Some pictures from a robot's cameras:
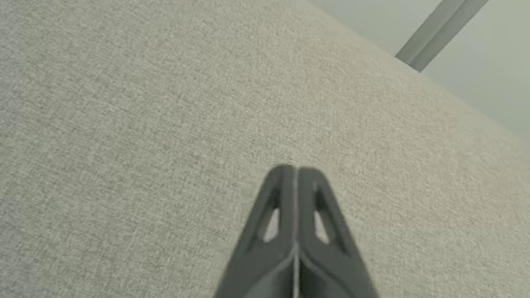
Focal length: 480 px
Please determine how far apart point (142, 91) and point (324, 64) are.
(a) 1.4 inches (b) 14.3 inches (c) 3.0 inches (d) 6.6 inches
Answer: d
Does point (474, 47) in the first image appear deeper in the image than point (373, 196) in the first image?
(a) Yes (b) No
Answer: a
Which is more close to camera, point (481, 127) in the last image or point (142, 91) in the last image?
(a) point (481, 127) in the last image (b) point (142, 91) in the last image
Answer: b
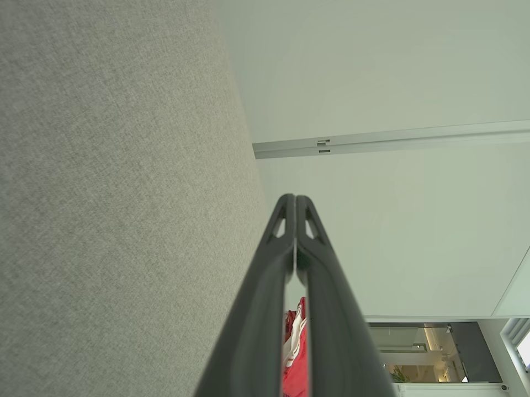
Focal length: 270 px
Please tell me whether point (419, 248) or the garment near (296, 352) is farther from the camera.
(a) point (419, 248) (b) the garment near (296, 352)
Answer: a
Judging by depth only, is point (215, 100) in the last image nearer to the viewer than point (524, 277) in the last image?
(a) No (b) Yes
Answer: b
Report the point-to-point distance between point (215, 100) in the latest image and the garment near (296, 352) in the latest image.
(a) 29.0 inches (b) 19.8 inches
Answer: b
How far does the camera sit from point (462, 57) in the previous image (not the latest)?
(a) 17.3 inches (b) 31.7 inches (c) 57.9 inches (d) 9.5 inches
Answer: b
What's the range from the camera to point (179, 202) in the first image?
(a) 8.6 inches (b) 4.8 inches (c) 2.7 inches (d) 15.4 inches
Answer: a
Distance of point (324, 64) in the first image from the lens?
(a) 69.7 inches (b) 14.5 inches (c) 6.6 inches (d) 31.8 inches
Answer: b
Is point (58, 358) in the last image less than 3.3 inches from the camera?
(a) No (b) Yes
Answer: a
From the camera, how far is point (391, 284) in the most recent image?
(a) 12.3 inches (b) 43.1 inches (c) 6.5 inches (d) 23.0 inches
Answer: b
